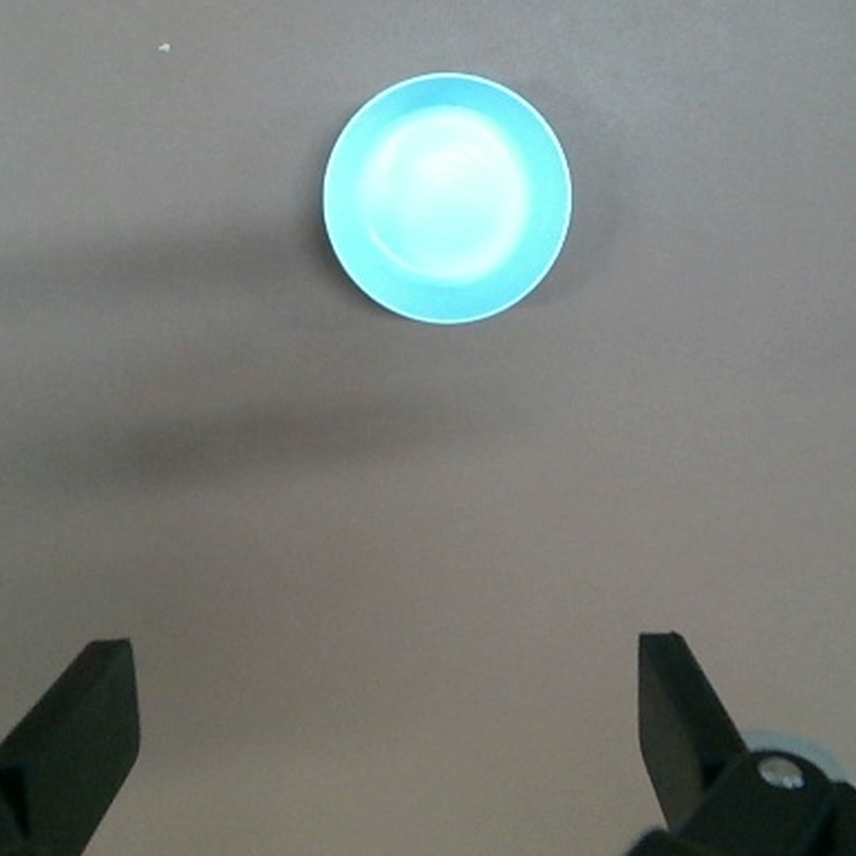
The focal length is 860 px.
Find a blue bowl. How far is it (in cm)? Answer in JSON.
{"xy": [446, 195], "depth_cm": 45.1}
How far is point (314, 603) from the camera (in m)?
0.496
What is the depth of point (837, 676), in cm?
52.2
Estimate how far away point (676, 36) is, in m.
0.441
